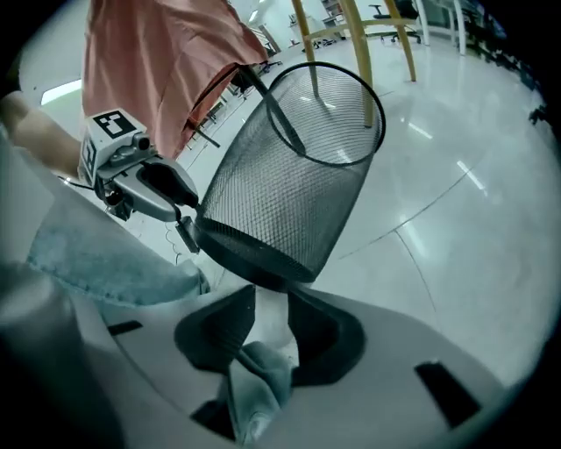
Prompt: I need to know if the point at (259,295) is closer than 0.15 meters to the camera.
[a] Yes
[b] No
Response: [b] No

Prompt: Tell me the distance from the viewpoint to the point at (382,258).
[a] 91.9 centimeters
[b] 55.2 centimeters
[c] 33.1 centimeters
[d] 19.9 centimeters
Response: [d] 19.9 centimeters

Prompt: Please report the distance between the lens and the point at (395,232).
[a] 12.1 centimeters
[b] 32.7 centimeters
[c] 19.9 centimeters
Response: [c] 19.9 centimeters

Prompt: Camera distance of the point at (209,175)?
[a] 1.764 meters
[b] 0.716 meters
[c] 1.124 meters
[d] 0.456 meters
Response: [b] 0.716 meters

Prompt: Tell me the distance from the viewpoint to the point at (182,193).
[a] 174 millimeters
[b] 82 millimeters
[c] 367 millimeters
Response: [a] 174 millimeters

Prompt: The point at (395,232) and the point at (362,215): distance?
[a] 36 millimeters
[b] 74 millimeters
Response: [b] 74 millimeters

